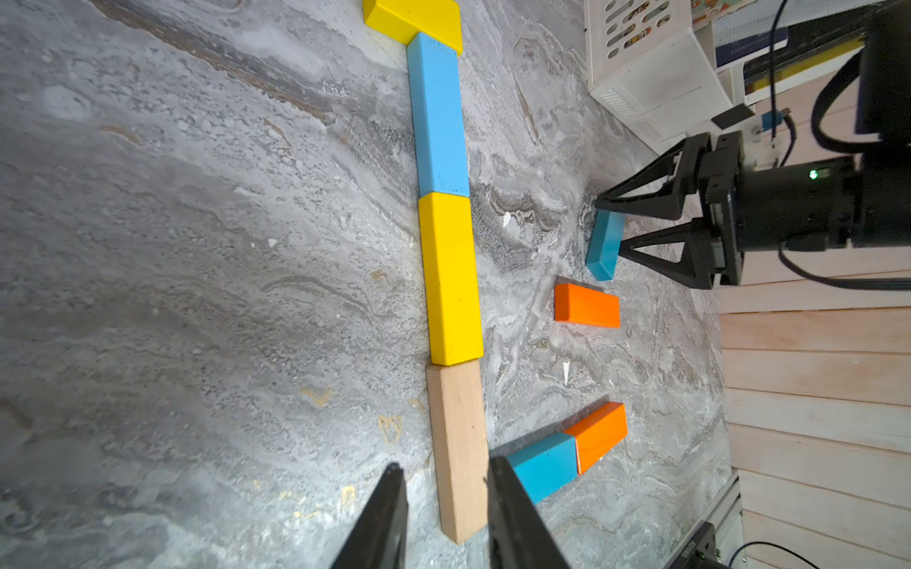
Question: How wide does the blue block @ (434,91) measure?
Answer: about 3.0 cm

Question: The blue block @ (434,91) — how long is it?
Answer: about 8.5 cm

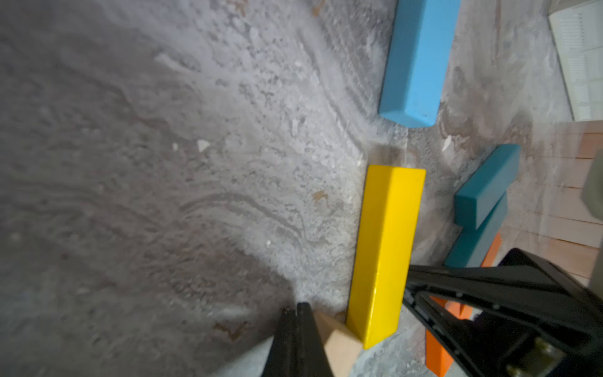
Question: The yellow block @ (394,185) — how long is it?
Answer: about 8.4 cm

